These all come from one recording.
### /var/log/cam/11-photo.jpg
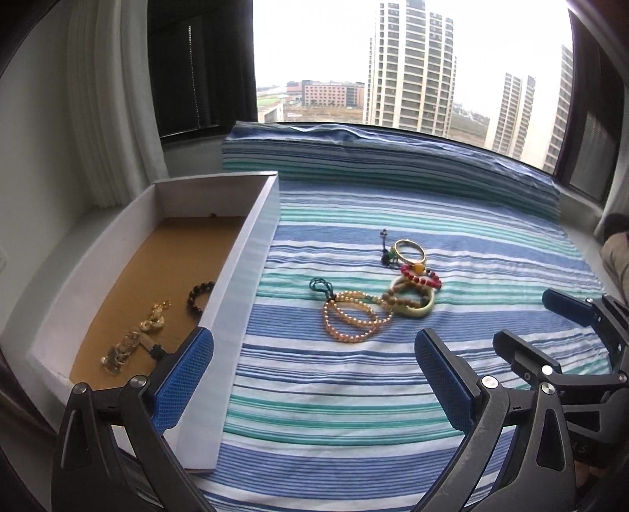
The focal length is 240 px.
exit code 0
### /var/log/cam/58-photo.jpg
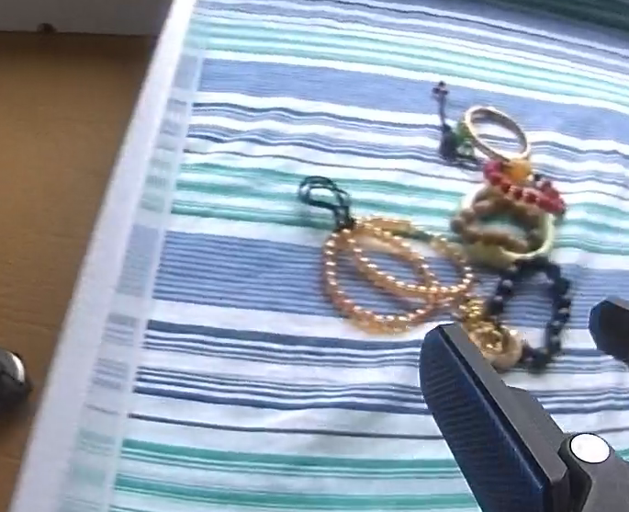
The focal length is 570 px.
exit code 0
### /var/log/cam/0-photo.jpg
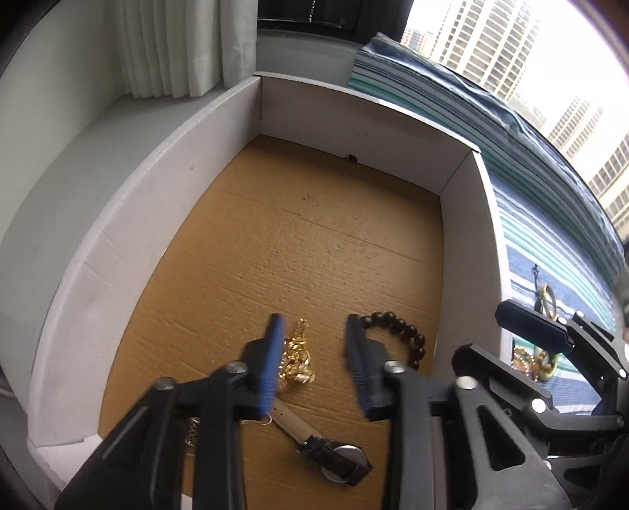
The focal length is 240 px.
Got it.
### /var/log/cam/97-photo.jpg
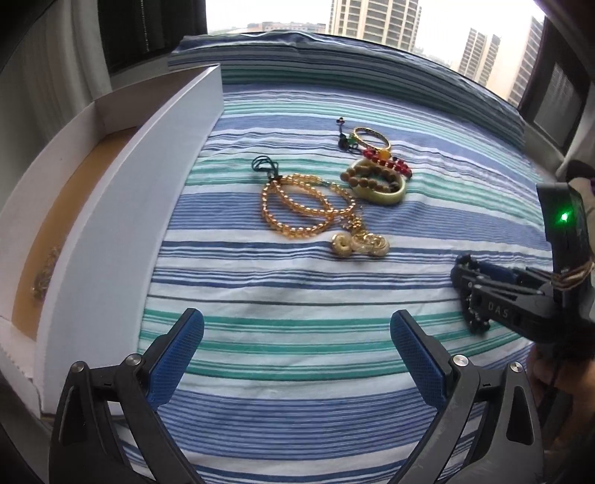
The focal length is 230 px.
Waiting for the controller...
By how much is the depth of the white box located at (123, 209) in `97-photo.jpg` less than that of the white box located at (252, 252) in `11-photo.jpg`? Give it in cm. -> 19.2 cm
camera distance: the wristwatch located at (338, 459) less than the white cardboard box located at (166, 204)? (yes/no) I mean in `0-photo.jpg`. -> Yes
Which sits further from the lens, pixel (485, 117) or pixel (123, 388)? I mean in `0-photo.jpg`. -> Pixel (485, 117)
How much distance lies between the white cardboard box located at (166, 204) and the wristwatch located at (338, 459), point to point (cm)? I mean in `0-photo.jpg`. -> Approximately 26.3 cm
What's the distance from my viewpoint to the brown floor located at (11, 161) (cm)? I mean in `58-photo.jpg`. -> Approximately 35.8 cm
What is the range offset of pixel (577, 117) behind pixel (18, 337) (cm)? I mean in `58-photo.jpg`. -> Approximately 22.4 cm
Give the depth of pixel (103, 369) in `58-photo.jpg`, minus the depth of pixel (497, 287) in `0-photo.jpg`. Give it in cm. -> 5.4 cm
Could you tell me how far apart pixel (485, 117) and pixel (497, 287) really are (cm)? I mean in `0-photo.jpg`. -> Approximately 40.3 cm
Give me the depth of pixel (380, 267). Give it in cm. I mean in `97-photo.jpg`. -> Approximately 20.4 cm
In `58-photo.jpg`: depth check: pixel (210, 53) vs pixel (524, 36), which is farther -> Pixel (524, 36)
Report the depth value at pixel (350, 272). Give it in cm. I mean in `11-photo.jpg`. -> Approximately 39.0 cm
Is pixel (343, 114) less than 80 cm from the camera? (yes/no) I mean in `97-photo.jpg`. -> Yes
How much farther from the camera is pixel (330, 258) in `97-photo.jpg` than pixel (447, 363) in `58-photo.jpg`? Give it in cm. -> 9.4 cm
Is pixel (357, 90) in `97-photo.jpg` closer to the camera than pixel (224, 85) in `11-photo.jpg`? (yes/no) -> Yes
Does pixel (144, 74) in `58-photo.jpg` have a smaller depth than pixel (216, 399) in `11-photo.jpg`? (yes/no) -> No
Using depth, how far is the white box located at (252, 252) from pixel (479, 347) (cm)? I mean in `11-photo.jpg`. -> Approximately 35.9 cm
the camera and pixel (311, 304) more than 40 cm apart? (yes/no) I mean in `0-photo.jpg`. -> No
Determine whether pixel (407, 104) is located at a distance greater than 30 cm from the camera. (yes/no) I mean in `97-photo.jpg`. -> Yes
